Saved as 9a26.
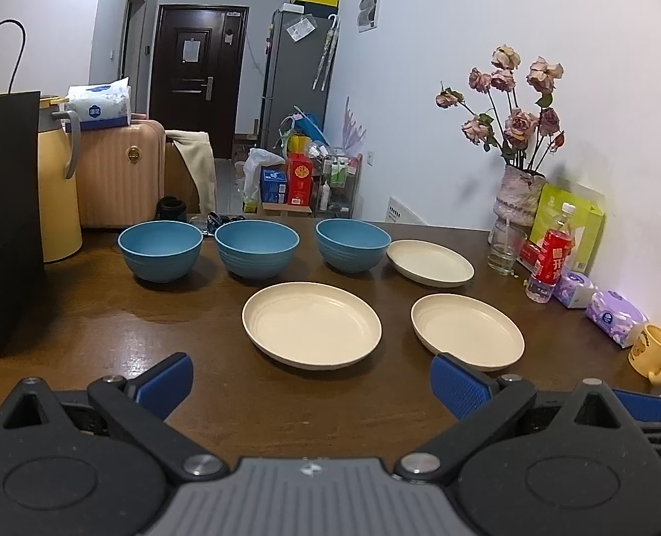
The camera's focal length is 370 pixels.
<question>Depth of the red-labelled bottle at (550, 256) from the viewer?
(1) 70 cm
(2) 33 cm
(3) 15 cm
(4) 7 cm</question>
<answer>1</answer>
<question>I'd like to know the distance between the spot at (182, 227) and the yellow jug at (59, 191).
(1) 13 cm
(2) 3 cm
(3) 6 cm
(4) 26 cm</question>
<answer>4</answer>
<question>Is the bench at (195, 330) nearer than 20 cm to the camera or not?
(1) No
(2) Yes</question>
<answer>1</answer>
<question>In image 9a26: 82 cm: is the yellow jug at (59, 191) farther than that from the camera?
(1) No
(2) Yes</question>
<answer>1</answer>
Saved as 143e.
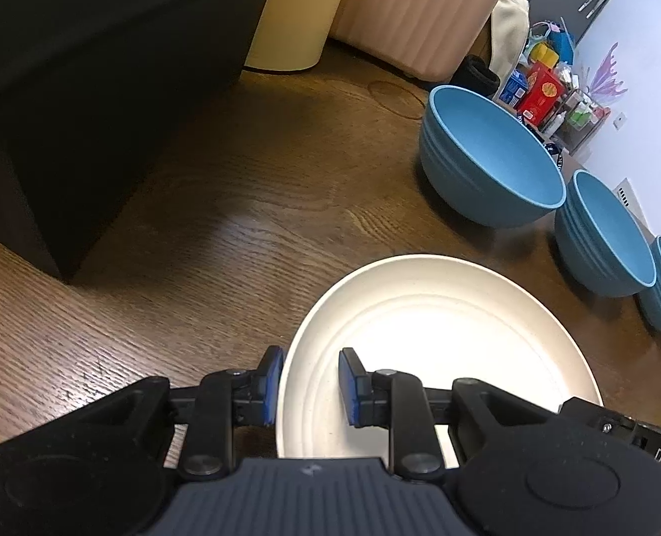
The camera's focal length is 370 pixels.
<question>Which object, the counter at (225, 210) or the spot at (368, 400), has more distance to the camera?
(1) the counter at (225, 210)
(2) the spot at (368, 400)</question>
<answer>1</answer>
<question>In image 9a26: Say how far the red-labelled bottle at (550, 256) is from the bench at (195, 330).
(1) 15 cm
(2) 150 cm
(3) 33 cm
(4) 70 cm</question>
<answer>4</answer>
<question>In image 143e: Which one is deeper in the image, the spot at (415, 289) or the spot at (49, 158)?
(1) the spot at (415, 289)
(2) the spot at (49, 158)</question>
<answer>1</answer>
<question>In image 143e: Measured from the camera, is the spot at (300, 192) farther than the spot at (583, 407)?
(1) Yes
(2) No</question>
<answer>1</answer>
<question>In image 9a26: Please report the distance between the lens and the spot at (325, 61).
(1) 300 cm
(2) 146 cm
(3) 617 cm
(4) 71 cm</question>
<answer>1</answer>
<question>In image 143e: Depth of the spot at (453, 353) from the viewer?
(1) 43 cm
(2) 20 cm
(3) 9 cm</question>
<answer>2</answer>
